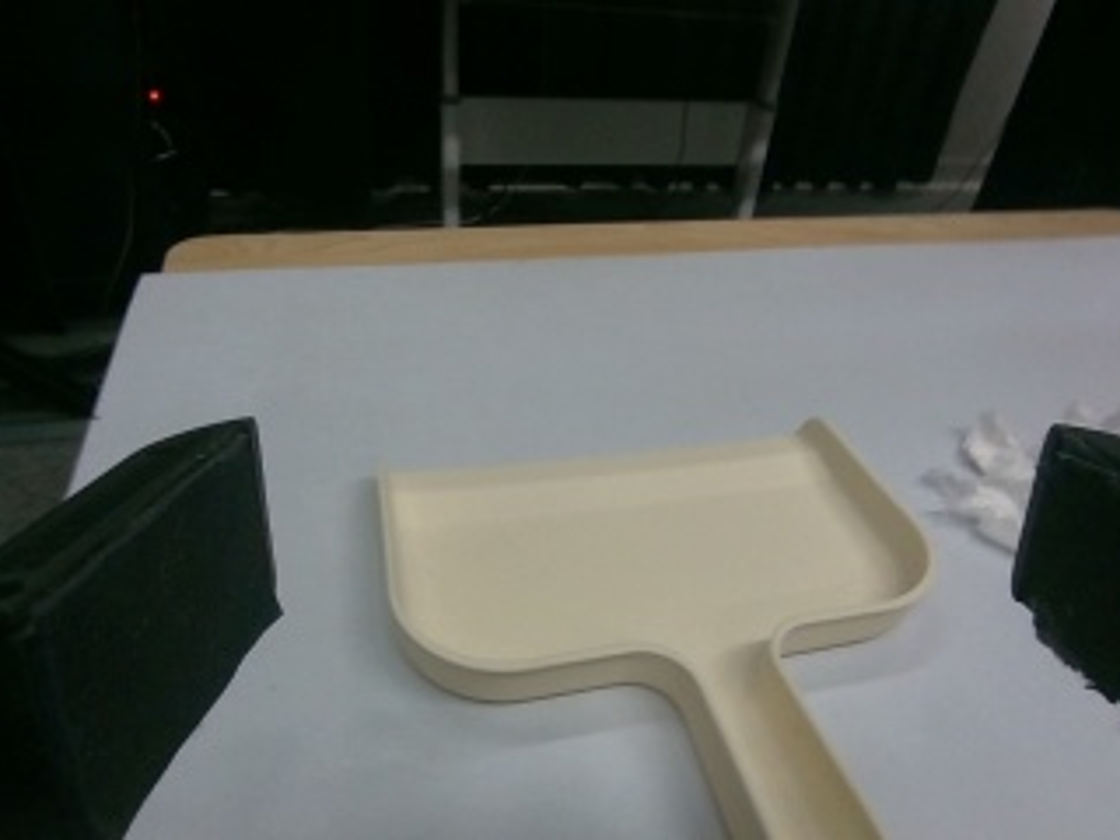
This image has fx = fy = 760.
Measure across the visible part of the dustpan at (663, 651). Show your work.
True size ≈ 14.0 cm
Edge pixels: (430, 680), (892, 624)
Apparent size = √((892 - 430)² + (680 - 624)²) = 465 px
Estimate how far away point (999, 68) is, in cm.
231.6
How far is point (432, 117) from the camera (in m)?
1.844
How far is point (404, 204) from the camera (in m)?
1.956
